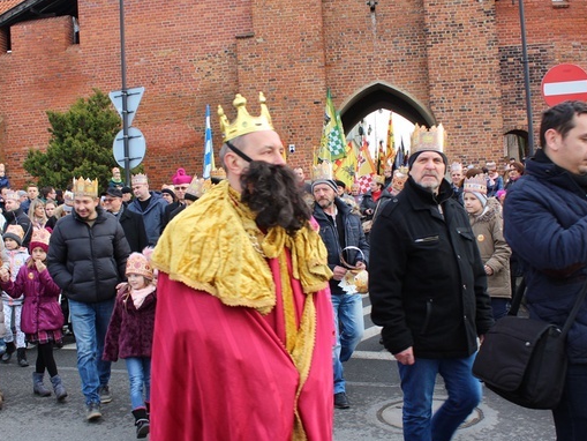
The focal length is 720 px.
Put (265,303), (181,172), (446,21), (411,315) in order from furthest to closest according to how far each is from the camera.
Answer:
(446,21) > (181,172) > (411,315) > (265,303)

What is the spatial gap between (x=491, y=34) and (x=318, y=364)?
17564mm

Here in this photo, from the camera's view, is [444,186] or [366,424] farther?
[366,424]

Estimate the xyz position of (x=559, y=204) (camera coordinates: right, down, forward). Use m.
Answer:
(1.10, -0.06, 2.98)

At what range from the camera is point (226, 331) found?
270 cm

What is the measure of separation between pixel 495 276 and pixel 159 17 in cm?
1612

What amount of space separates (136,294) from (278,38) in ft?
48.6

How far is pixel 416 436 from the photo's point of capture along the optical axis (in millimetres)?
3904

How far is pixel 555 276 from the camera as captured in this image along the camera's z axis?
295 cm

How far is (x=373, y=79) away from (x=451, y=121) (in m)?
2.44

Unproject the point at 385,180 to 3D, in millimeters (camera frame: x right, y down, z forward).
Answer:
(2175, -938, 16989)

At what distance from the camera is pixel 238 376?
265cm

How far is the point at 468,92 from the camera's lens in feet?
62.2

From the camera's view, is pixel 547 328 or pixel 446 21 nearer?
pixel 547 328

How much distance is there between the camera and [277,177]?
288 cm

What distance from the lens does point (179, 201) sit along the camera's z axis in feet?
31.8

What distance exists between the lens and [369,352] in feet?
25.7

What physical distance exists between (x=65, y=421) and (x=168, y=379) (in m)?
3.46

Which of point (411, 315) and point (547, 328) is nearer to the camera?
point (547, 328)

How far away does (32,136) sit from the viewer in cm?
2186

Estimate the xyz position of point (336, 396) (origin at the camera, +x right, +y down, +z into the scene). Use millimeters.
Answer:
(349, 1441, 5879)

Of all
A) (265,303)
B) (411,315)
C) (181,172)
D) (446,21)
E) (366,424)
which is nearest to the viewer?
(265,303)

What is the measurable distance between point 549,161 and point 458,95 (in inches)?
650
